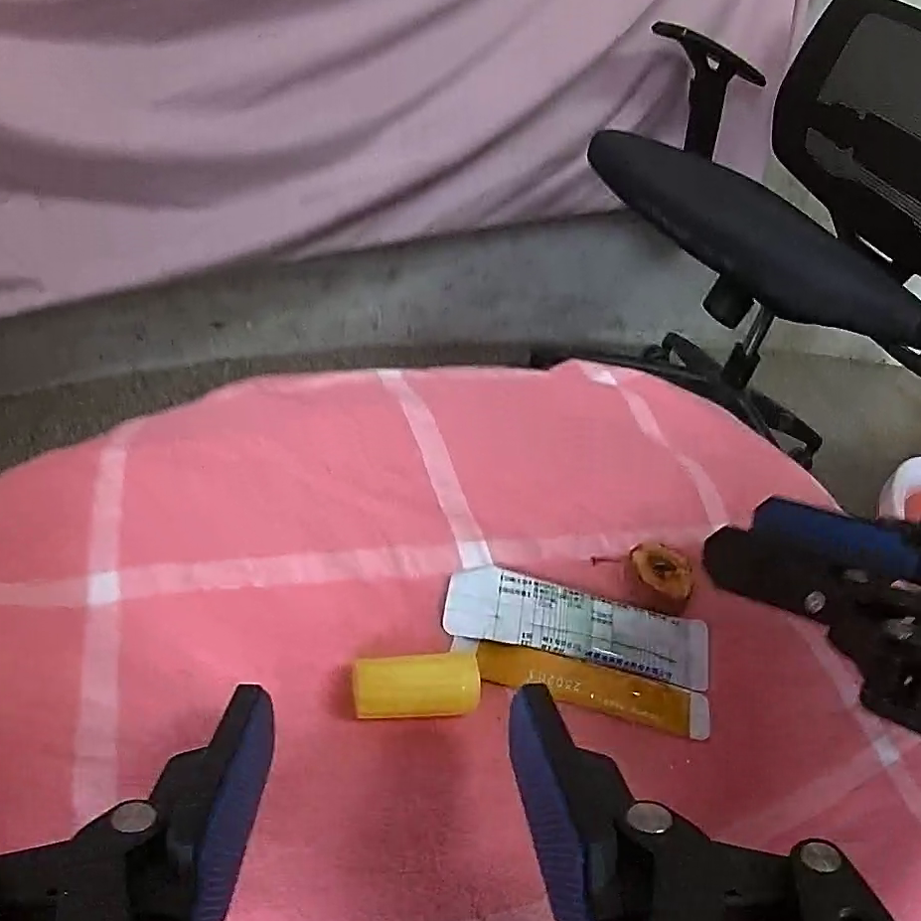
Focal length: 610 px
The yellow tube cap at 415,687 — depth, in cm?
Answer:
14
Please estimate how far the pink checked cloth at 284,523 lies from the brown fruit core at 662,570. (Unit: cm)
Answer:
12
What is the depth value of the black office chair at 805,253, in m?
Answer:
0.47
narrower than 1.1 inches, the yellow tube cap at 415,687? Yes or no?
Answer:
Yes.
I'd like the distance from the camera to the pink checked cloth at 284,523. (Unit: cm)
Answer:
17
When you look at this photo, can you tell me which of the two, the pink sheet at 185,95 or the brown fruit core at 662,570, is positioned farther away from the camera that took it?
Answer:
pink sheet
